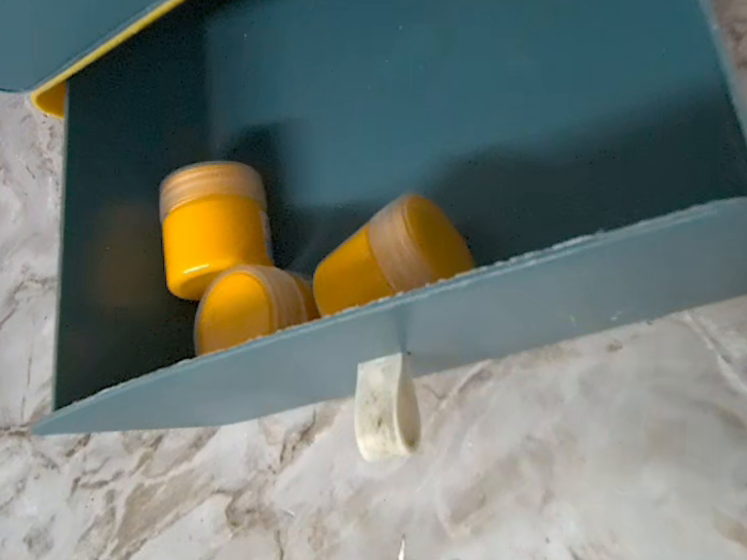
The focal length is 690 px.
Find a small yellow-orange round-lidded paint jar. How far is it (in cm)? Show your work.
Position in the image: (207, 197)
Opposite edges: (162, 235), (267, 223)
Size in pixels = √((267 − 162)² + (235 − 223)²) = 106 px
Real size ≈ 3.2 cm
Distance = focal length × real size ÷ size in pixels = 690 × 3.2 ÷ 106 = 20.8 cm
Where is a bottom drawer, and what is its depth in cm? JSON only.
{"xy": [468, 47], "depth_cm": 21.4}
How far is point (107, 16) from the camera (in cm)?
17.9
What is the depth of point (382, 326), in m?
0.143
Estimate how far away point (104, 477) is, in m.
0.263
